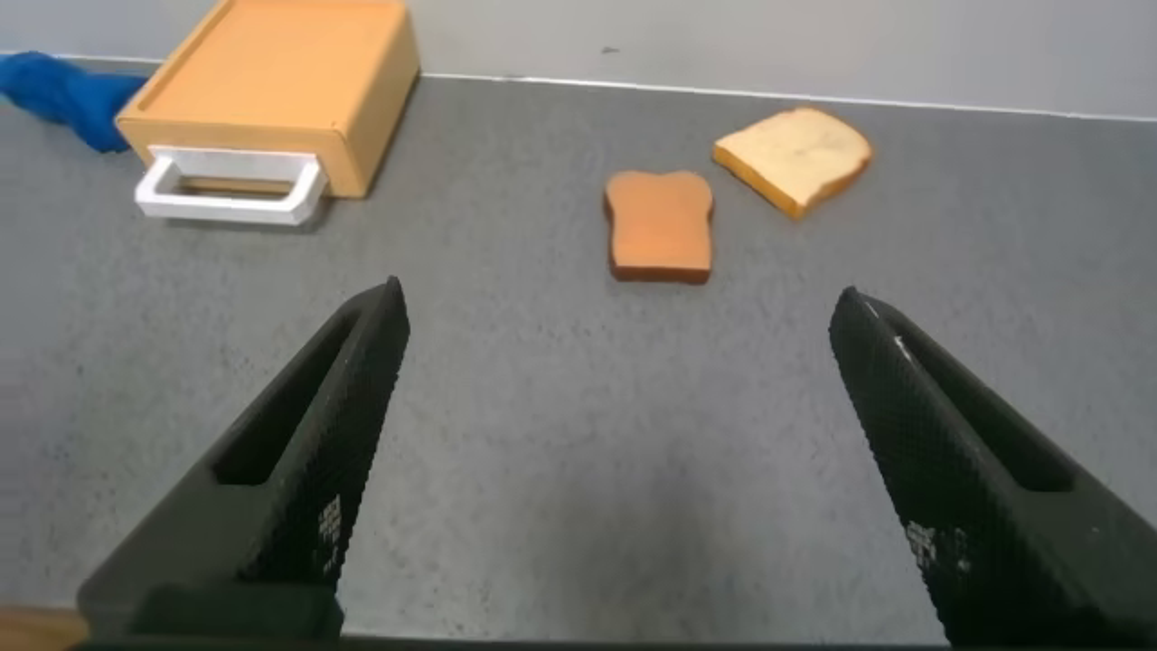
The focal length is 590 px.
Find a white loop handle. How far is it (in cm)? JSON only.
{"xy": [178, 161], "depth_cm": 50.8}
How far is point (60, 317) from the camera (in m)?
0.46
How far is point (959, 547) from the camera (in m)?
0.08
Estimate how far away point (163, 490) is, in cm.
38.4
